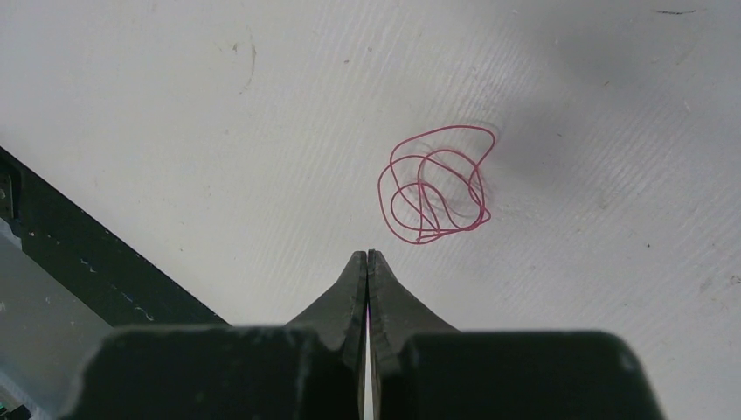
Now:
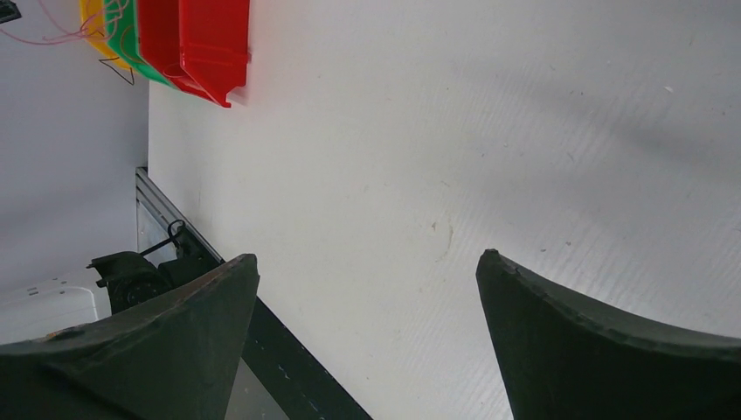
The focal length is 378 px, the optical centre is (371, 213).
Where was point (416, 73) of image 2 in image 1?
out of view
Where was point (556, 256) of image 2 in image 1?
[359, 67]
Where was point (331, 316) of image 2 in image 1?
[133, 184]
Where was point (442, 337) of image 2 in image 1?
[253, 184]
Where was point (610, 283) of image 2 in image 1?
[408, 89]
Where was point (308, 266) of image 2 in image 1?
[97, 125]
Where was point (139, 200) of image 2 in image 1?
out of view
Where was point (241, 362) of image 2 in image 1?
[34, 266]
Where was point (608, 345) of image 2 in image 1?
on the gripper
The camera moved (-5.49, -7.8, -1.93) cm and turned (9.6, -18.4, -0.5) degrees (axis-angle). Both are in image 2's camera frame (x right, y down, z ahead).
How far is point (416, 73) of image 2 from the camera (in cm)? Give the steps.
In image 1: out of view, so can't triangulate
Estimated depth ≈ 29.7 cm
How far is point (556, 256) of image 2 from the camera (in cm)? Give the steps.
In image 1: (359, 67)
Lens distortion: small
Corrected for the turn = (359, 67) rotated by (-9.6, 18.4, 0.5) degrees = (482, 132)
Shift in y = 132 − 256 = -124 px
Pixels from centre = 132 − 213 = -81 px
Depth = (focal length × move down − pixels from centre × move ahead) ÷ shift = (378 × (-7.8) − (-81) × (-1.93)) ÷ (-124) = (-2948.4 − 156.33) ÷ (-124) = -3104.73 ÷ (-124) = 25.0 cm
